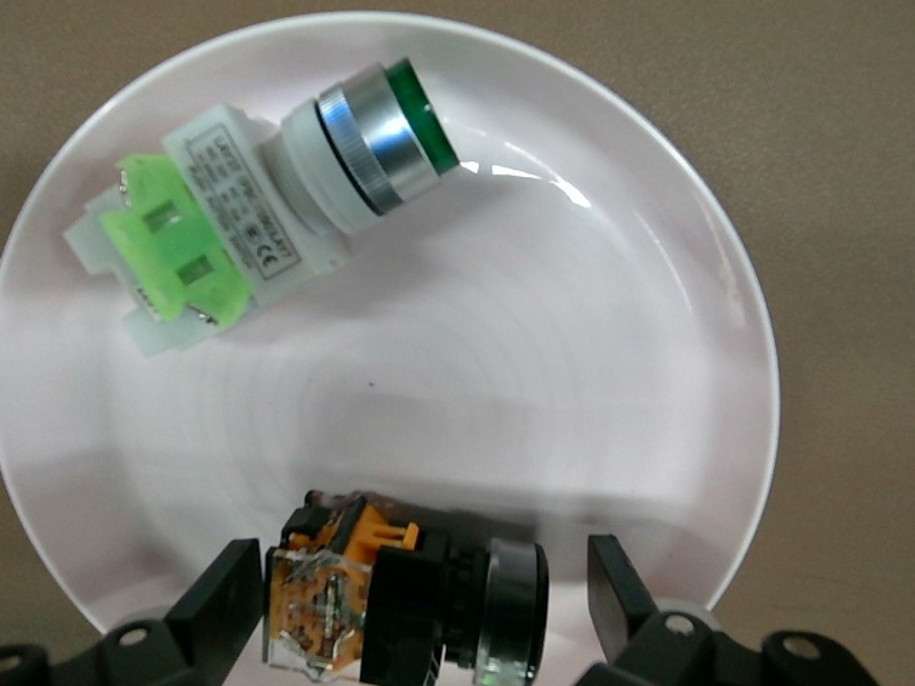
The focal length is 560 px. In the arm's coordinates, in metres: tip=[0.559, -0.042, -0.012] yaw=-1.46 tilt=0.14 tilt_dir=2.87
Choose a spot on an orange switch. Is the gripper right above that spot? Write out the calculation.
Orange switch: at (408, 595)
Where the gripper would land: (424, 546)
Offset right in the picture ≈ 0.000 m
Offset up in the picture ≈ 0.009 m, after correcting for the viewing angle (in raw pixels, the point is below the landing spot)
Picture right, in the arm's axes = (cos(yaw), sin(yaw)) = (cos(-1.46), sin(-1.46)) = (0.111, -0.994)
Picture up, in the arm's axes = (-sin(yaw), cos(yaw)) = (0.994, 0.111)
Move = offset right × picture right + offset up × picture up = 0.000 × (0.111, -0.994) + 0.009 × (0.994, 0.111) = (0.009, 0.001) m
Goal = tip + move = (0.559, -0.042) + (0.009, 0.001) = (0.568, -0.041) m
Distance to move = √(0.009² + 0.001²) = 0.009 m
Lined up (within 0.02 m)? 0.009 < 0.02, so yes
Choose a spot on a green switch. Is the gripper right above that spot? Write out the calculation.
Green switch: at (265, 200)
Where the gripper would land: (424, 546)
Offset right in the picture ≈ -0.025 m
Offset up in the picture ≈ 0.099 m
Picture right, in the arm's axes = (cos(yaw), sin(yaw)) = (cos(-1.46), sin(-1.46)) = (0.111, -0.994)
Picture up, in the arm's axes = (-sin(yaw), cos(yaw)) = (0.994, 0.111)
Move = offset right × picture right + offset up × picture up = -0.025 × (0.111, -0.994) + 0.099 × (0.994, 0.111) = (0.096, 0.036) m
Goal = tip + move = (0.559, -0.042) + (0.096, 0.036) = (0.655, -0.006) m
Distance to move = √(0.096² + 0.036²) = 0.103 m
Lined up (within 0.02 m)? 0.103 ≥ 0.02, so no
